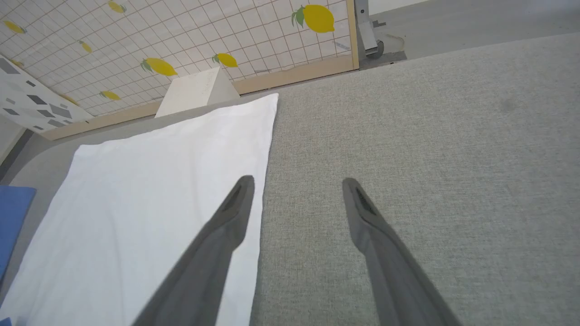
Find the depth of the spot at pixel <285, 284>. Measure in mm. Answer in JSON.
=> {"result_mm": 155}
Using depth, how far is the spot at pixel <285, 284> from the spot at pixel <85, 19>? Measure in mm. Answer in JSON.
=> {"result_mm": 993}
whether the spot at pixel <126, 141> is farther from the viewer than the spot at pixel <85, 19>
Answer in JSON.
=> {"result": false}
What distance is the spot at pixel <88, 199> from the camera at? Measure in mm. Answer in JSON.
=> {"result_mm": 279}
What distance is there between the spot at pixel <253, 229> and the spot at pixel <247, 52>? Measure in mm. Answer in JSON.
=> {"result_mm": 725}
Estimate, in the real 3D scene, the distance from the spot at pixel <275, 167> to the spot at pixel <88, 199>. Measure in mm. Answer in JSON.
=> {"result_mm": 259}
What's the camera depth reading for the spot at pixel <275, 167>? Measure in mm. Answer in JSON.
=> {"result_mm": 213}
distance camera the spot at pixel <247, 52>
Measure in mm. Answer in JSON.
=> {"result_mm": 756}
